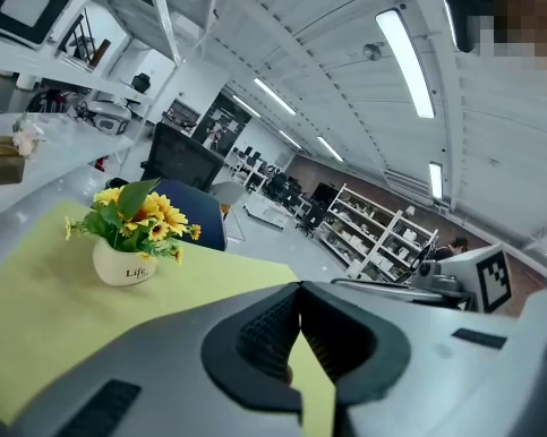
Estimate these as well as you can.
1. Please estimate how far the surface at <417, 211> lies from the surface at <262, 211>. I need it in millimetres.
approx 3498 millimetres
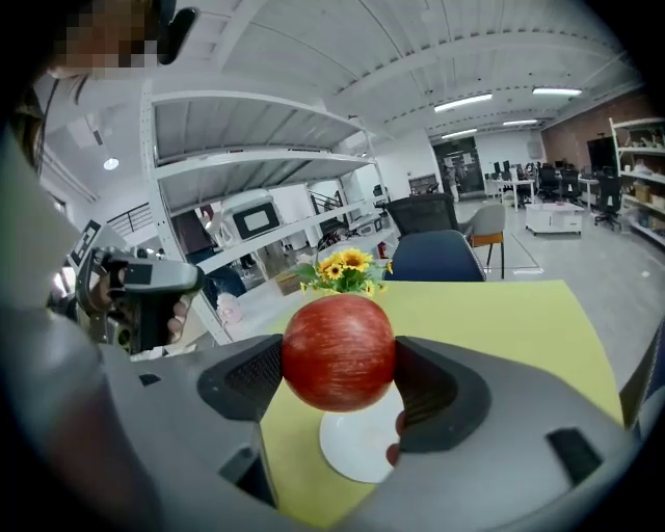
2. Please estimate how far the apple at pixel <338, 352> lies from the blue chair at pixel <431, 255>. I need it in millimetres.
approx 690 millimetres
